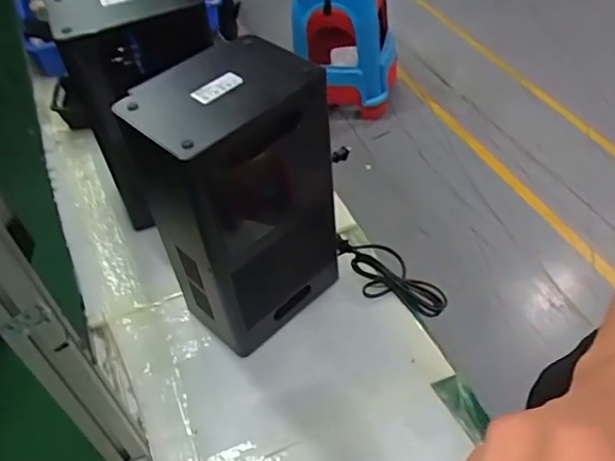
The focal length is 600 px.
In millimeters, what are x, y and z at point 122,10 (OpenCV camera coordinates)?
(-237, -284, 774)

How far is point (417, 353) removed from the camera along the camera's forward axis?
799mm

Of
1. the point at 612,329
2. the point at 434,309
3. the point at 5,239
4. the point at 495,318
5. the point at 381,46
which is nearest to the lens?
the point at 612,329

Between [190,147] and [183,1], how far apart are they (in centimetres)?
30.4

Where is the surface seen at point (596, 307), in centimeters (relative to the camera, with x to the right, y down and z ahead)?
(92.1, 24.6, 191.9)

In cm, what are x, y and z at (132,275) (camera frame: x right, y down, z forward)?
(-26.6, 6.9, 91.4)

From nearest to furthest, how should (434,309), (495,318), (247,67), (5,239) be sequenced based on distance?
(5,239)
(247,67)
(434,309)
(495,318)

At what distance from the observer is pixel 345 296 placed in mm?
866

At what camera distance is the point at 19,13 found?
1.32 metres

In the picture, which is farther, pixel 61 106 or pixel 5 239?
pixel 61 106

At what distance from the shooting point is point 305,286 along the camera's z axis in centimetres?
83.7

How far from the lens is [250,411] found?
755mm

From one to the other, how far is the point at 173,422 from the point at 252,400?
0.333 ft

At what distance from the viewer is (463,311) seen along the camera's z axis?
171.9cm

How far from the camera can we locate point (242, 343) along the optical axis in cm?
78.0

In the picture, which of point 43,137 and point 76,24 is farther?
point 43,137

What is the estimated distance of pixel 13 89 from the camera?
121.8 cm

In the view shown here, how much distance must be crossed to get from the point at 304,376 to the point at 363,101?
1.72m

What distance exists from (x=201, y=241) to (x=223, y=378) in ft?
0.73

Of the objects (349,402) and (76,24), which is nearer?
(349,402)

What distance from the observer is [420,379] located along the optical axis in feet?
2.55

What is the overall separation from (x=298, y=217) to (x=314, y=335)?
17.0cm

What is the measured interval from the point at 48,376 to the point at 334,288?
0.43 metres
